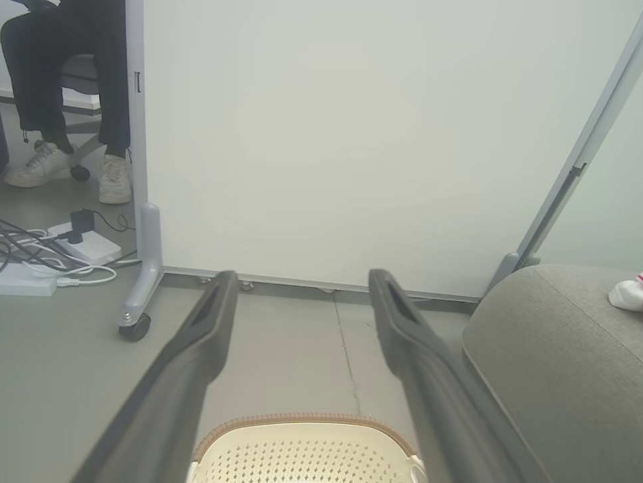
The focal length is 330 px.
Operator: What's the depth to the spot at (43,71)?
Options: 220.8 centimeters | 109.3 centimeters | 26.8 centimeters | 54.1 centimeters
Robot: 109.3 centimeters
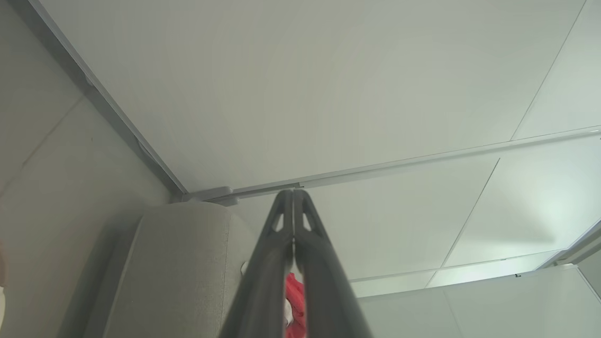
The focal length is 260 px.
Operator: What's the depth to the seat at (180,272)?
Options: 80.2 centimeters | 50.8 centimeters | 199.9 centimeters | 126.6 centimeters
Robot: 50.8 centimeters
